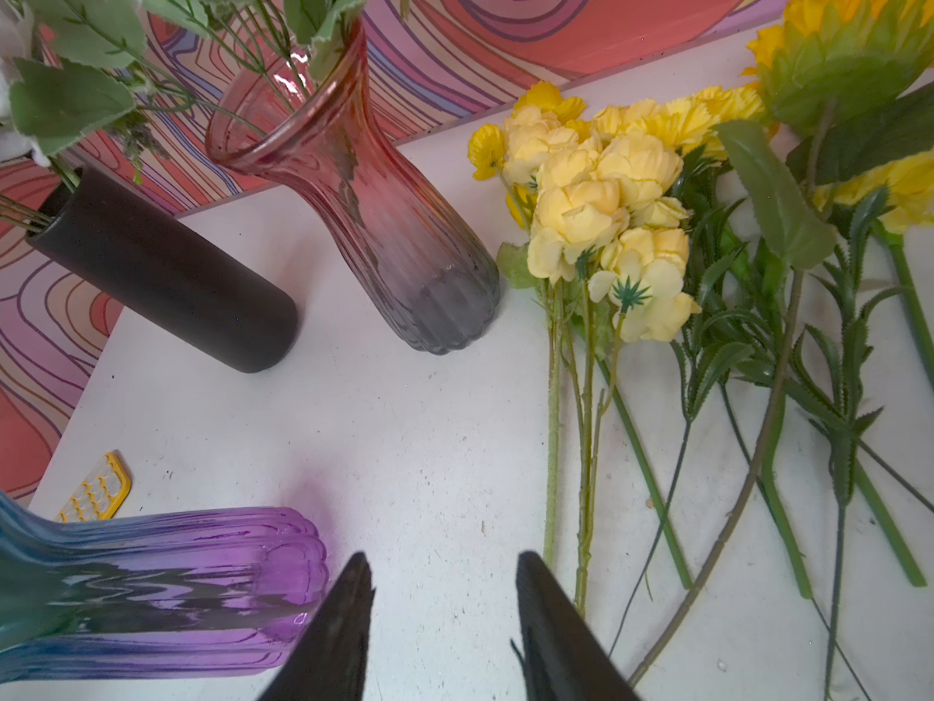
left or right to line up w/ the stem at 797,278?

right

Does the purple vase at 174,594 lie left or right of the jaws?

left

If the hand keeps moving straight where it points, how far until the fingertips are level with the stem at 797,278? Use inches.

5.9

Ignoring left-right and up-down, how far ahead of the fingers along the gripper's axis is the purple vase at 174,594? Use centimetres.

8.0

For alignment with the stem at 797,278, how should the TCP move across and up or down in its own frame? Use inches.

right 7.7, then up 0.9

